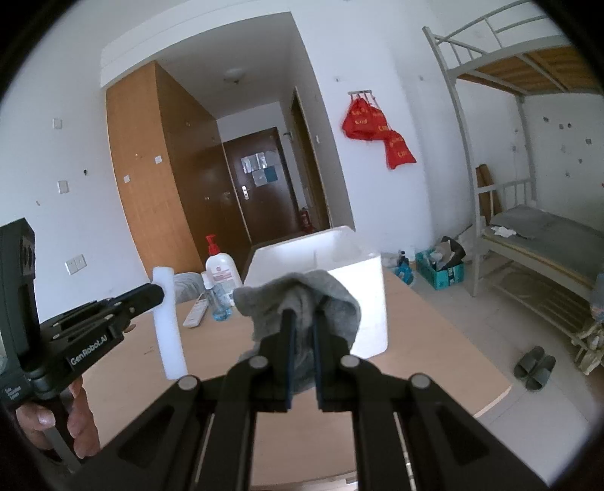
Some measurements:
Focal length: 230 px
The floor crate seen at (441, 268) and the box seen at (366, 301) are 1.6 m apart.
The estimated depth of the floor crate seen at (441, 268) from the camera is 1.5 m.
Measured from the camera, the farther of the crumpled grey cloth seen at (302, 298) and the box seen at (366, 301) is the box.
